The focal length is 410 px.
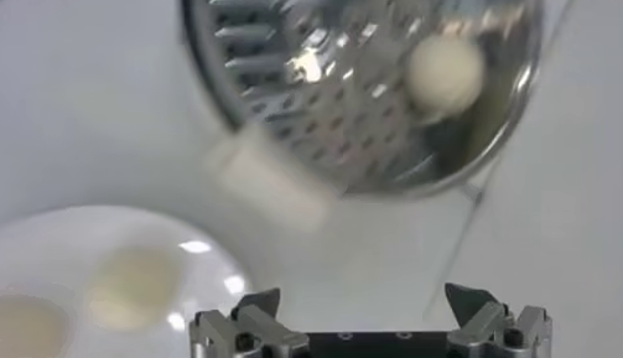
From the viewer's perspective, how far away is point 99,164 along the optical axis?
42.6 centimetres

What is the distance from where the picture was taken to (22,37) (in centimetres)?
40.4

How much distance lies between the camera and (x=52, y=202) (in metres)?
0.41

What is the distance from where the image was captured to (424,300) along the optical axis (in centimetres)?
57.4

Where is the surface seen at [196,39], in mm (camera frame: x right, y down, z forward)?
(-81, -100, 306)

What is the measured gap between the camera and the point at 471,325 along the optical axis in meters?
0.16

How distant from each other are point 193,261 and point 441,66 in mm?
316

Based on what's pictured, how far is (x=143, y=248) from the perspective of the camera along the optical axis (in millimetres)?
429

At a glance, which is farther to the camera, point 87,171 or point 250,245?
point 250,245

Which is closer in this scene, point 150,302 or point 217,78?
point 217,78

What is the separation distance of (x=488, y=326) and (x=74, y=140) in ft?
1.34

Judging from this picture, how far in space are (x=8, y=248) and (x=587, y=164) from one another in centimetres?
75.2

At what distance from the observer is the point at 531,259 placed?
59.2 cm

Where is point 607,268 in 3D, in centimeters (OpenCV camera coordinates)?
(49.1, 14.7, 63.1)

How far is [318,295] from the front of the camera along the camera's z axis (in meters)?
0.52

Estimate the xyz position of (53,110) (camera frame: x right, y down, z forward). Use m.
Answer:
(-0.242, -0.064, 0.412)

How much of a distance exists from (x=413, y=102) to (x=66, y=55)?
33.3 cm

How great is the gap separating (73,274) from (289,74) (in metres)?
0.29

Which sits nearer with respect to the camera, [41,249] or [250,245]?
[41,249]

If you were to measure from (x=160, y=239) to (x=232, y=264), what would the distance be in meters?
0.08

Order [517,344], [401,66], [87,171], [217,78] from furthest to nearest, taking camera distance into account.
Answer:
[87,171], [401,66], [217,78], [517,344]

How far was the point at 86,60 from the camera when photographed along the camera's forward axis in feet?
1.38

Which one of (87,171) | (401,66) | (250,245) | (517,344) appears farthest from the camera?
(250,245)
